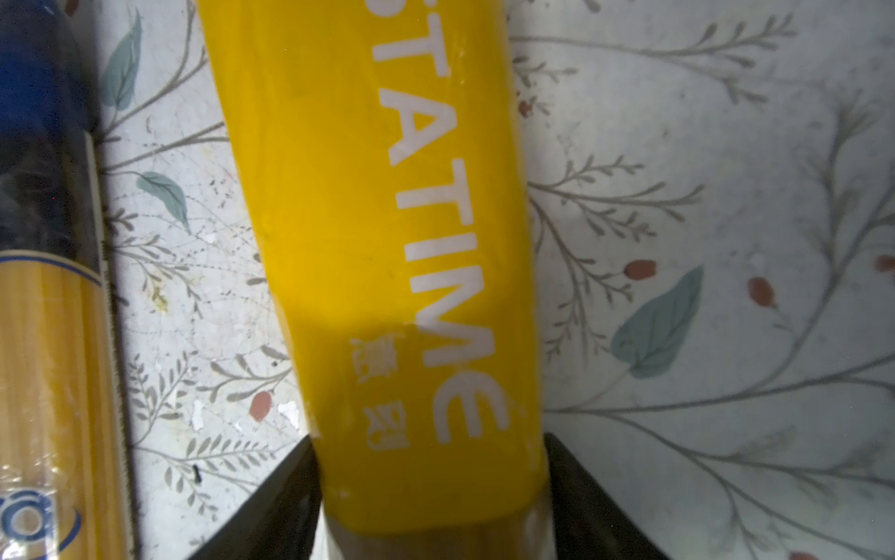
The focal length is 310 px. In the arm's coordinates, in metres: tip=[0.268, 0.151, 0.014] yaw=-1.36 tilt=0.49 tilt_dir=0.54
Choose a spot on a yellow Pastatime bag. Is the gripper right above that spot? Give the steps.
Yellow Pastatime bag: at (387, 218)
Going straight down, the gripper lands at: (431, 440)
Gap right in the picture ≈ -0.005 m
Gap up in the picture ≈ 0.062 m
Picture right, in the arm's axes = (cos(yaw), sin(yaw)) = (cos(-1.36), sin(-1.36)) = (0.209, -0.978)
Picture up, in the arm's axes = (-sin(yaw), cos(yaw)) = (0.978, 0.209)
Move = gap right × picture right + gap up × picture up = -0.005 × (0.209, -0.978) + 0.062 × (0.978, 0.209) = (0.060, 0.018) m
New position = tip + move = (0.268, 0.151) + (0.060, 0.018) = (0.328, 0.169) m
Length of the move = √(0.060² + 0.018²) = 0.063 m
Lined up (within 0.02 m)? 0.063 ≥ 0.02, so no
